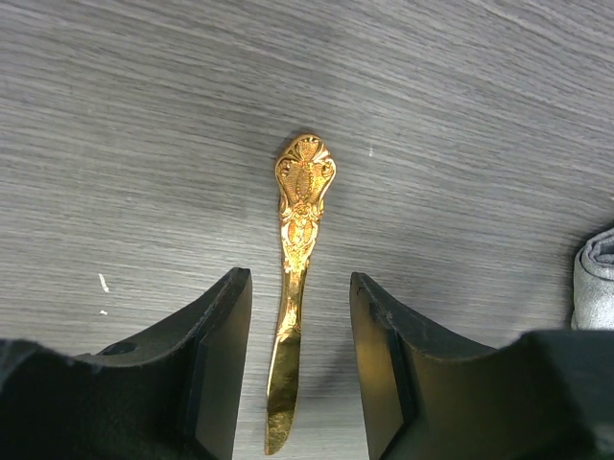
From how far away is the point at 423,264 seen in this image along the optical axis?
0.205 metres

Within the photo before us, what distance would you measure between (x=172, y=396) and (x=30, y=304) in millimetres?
152

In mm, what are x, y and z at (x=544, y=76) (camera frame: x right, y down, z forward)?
(104, -68, 163)

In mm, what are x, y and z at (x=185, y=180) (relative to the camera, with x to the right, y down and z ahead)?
(-51, -21, 156)

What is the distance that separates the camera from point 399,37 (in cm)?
14.4

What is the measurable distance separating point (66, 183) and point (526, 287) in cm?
25.1

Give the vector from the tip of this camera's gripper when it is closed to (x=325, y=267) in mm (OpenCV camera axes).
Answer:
(12, 0, 44)

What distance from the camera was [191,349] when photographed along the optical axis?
7.4 cm

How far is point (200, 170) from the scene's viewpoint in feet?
0.509

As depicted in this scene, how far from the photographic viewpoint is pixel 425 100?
15.9 centimetres

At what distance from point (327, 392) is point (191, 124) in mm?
186

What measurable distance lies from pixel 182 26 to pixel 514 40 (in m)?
0.131

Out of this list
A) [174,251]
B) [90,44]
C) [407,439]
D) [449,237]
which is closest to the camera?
[407,439]

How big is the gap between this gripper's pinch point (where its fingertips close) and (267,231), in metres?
0.036

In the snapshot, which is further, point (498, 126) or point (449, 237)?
point (449, 237)

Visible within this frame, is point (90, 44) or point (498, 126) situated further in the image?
point (498, 126)

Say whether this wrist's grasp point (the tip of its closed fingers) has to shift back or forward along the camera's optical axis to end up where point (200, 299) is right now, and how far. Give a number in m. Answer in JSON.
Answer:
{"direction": "back", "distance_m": 0.040}

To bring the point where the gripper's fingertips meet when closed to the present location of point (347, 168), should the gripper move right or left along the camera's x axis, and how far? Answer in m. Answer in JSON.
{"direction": "right", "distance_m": 0.021}

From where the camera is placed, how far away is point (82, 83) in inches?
5.17

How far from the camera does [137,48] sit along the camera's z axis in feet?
0.424

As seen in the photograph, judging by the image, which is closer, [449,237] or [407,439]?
[407,439]

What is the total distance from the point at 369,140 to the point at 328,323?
105 millimetres

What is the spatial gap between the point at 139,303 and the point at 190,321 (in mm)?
106

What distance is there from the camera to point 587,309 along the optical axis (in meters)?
0.225

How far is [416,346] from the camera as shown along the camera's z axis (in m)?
0.073

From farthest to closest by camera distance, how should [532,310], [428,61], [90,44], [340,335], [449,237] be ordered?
[532,310]
[340,335]
[449,237]
[428,61]
[90,44]

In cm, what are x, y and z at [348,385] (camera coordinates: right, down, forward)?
(2.7, 10.0, 24.5)
